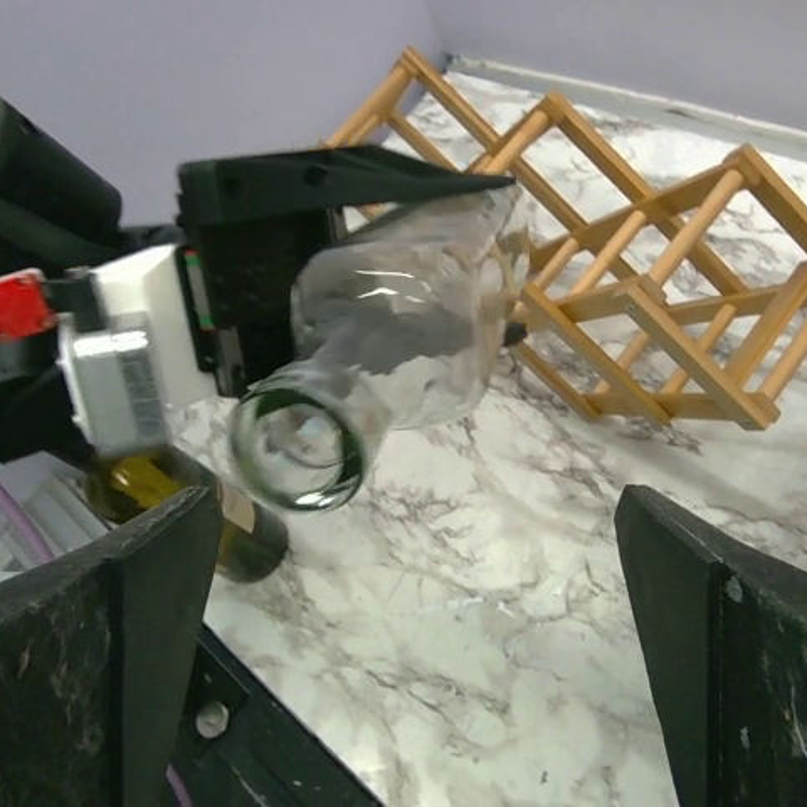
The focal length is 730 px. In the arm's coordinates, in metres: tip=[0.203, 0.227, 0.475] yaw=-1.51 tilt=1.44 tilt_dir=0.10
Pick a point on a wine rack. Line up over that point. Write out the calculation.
Wine rack: at (617, 290)
Where the gripper would land: (638, 757)
Offset right in the image ≈ 0.042 m, ignoring height (the point only appears left of the landing spot because of the viewpoint)
Offset up in the image ≈ 0.229 m
Image right, in the arm's axes = (cos(yaw), sin(yaw)) = (cos(-1.51), sin(-1.51)) = (0.061, -0.998)
Image up, in the arm's axes = (-sin(yaw), cos(yaw)) = (0.998, 0.061)
Move = offset right × image right + offset up × image up = 0.042 × (0.061, -0.998) + 0.229 × (0.998, 0.061) = (0.231, -0.028) m
Goal = tip + move = (0.203, 0.227) + (0.231, -0.028) = (0.434, 0.199) m
Length of the move = √(0.231² + (-0.028)²) = 0.233 m
Lined up before the move (within 0.02 m)? 0.233 ≥ 0.02, so no
